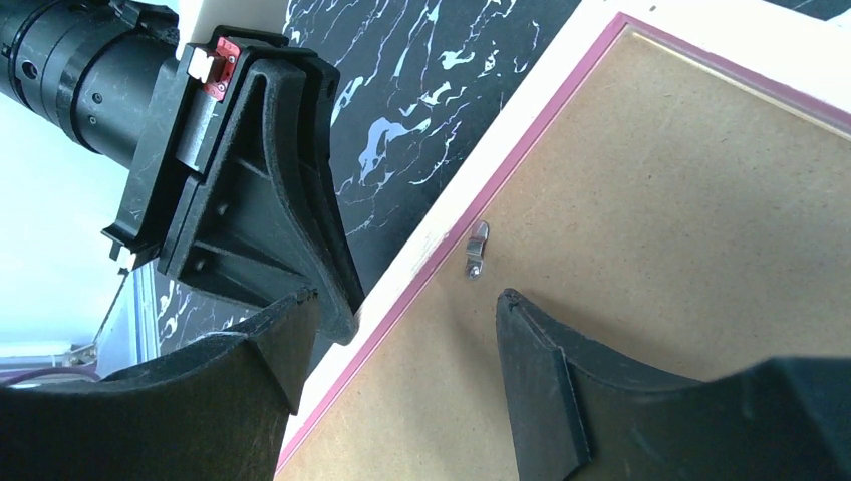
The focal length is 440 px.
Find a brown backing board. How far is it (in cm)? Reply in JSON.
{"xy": [665, 214], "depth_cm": 13.0}
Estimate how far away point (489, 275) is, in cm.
16.9
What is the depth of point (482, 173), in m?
0.173
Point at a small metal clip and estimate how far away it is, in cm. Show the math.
Pixel: (477, 241)
Opposite edges: (471, 279), (481, 220)
Size in the image = sqrt((481 - 471)^2 + (279 - 220)^2) = 60 px
Physical size: about 2.4 cm
Distance from the camera = focal length * physical size / size in the image = 440 * 2.4 / 60 = 17.6 cm
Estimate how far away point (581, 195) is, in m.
0.149
